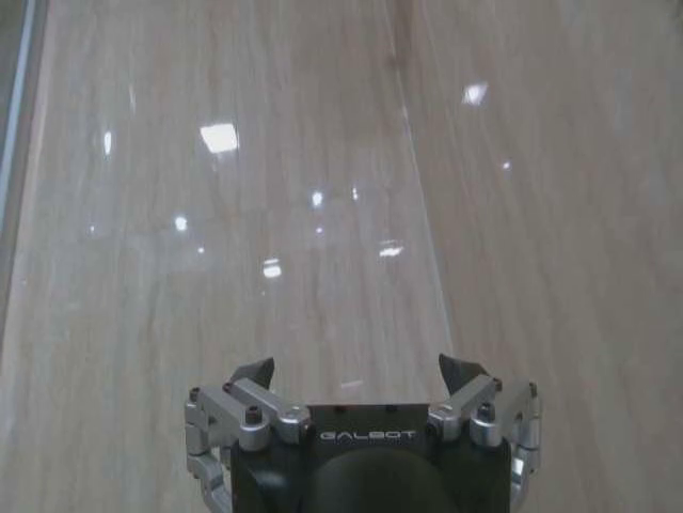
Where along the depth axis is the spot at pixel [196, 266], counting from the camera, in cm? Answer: Approx. 87.1 centimetres.
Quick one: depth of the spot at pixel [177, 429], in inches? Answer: Approx. 30.3 inches.
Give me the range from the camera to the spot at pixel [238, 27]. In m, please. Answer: Approx. 1.014 metres.
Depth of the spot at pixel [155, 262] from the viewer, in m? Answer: Approx. 0.865 metres.
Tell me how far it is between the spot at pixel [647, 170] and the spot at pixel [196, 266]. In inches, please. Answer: Approx. 33.9 inches.
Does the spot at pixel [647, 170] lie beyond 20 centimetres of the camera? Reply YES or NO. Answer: YES.
